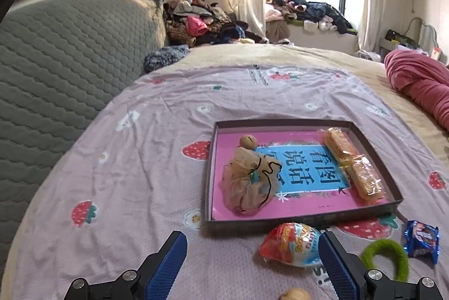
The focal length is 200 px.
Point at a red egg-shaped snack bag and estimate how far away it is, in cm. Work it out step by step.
Location: (292, 243)
Edge pixels: (289, 265), (293, 222)
Span in pixels = √((293 − 289)² + (265 − 222)²) = 43 px
True span ≈ 4.8 cm
Distance from the camera = focal length × true span / span in pixels = 200 × 4.8 / 43 = 22.3 cm
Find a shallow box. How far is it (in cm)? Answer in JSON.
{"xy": [309, 170], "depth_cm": 33.4}
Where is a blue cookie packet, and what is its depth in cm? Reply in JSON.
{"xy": [421, 240], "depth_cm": 20.4}
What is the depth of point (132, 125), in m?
0.424
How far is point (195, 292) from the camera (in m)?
0.194
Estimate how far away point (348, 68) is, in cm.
90.8
